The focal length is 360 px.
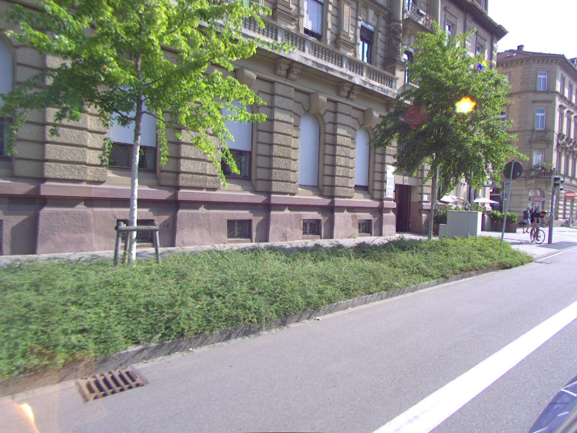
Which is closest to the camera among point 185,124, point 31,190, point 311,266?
point 185,124

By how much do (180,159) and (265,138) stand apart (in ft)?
10.8

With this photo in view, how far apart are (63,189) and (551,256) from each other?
1528cm

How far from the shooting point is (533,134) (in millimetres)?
34655

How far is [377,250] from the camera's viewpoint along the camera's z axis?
339 inches

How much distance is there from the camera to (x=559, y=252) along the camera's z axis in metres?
13.7

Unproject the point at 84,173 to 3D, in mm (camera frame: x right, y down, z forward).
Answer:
(-5075, -1034, 8829)

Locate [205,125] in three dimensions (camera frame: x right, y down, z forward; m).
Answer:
(-1.33, -1.40, 5.67)

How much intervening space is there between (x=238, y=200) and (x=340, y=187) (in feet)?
16.4

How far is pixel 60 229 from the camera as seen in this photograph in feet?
27.8

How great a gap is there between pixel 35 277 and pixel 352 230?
40.5 ft

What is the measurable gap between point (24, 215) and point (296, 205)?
8.42 m

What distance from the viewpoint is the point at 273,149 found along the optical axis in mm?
12607

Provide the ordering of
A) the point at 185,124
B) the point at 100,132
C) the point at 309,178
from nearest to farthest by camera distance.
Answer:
the point at 185,124, the point at 100,132, the point at 309,178

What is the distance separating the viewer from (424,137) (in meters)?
11.0

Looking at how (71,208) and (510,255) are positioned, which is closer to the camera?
(71,208)

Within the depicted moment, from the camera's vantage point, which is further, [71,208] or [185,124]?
[71,208]

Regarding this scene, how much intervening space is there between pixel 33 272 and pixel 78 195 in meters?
4.71

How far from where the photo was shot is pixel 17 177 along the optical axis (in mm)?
8164

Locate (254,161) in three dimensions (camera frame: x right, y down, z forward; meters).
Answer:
(-1.18, -1.84, 12.46)

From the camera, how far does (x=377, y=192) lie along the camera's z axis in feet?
55.2

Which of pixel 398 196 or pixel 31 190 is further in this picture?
pixel 398 196

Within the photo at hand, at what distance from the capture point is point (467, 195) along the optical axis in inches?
902
